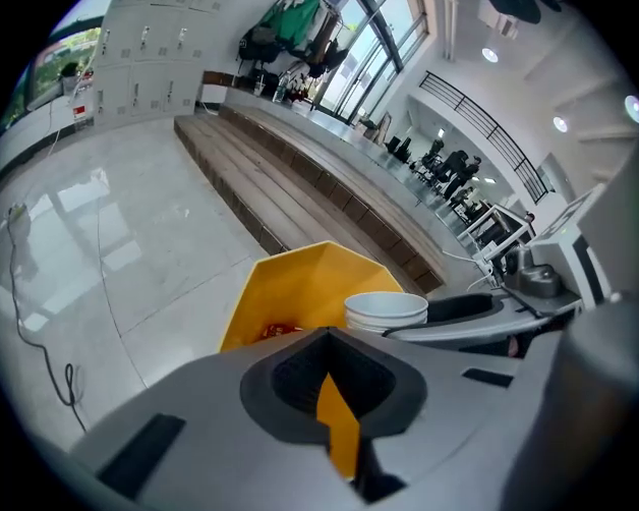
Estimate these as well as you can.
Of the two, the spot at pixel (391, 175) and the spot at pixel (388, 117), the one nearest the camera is the spot at pixel (391, 175).
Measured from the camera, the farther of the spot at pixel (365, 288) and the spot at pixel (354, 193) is the spot at pixel (354, 193).
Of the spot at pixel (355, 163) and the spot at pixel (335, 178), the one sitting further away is the spot at pixel (355, 163).
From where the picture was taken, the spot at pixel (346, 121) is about 3603 mm away.
